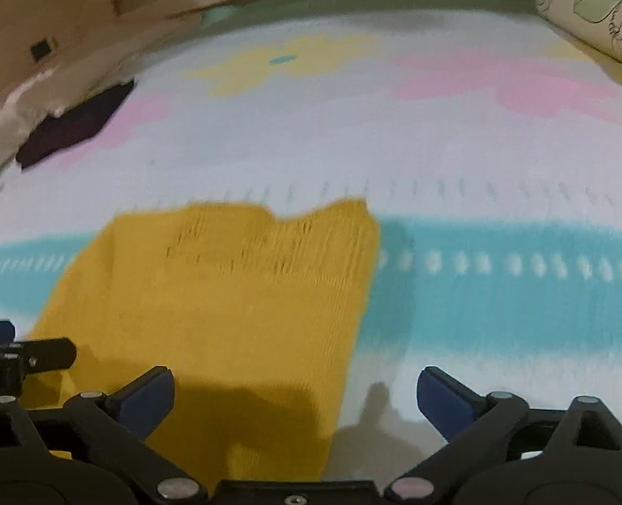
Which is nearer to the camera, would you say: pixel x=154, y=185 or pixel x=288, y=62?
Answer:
pixel x=154, y=185
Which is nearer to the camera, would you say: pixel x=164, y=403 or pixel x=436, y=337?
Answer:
pixel x=164, y=403
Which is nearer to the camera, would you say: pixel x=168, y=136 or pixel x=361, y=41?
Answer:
pixel x=168, y=136
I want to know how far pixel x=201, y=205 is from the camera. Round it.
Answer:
approx. 28 cm
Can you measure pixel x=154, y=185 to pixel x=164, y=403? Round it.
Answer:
approx. 31 cm
